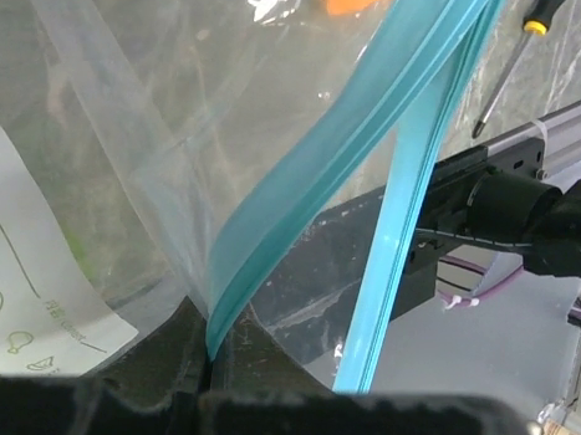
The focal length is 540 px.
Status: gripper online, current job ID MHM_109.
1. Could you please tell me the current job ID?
The job ID is MHM_109.
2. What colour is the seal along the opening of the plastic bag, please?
Light blue, or turquoise.
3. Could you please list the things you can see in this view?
I can see a clear zip-top bag, a screwdriver, a white sheet with printed drawings, part of a black robot arm, some cables and a small orange item.
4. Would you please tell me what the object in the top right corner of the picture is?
It is a screwdriver.
5. How much distance separates the camera from the zip-top bag @ (92, 59)? Reply in plain English.
I'd estimate 25.4 cm.
